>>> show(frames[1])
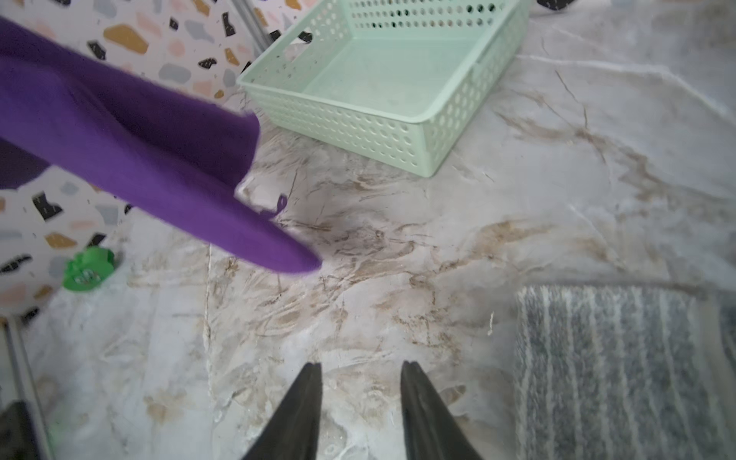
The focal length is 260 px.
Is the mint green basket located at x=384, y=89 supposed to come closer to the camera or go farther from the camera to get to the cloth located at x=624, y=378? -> closer
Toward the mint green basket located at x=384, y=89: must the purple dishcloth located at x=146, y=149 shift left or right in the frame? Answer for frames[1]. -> right
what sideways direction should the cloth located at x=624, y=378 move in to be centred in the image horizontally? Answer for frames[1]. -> left
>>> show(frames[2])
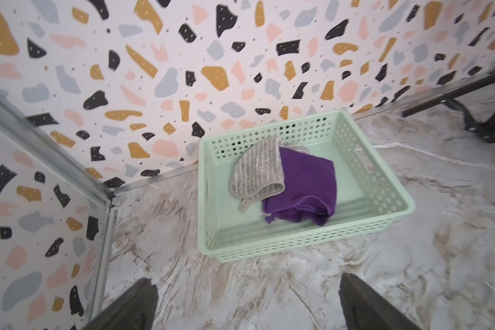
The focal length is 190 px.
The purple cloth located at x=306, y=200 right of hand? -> yes
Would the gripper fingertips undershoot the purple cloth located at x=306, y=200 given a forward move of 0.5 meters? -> no
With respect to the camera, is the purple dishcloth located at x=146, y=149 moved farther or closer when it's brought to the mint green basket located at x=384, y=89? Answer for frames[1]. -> farther
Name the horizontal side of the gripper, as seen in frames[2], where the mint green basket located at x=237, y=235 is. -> left
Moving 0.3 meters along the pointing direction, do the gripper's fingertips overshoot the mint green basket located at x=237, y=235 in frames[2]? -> yes
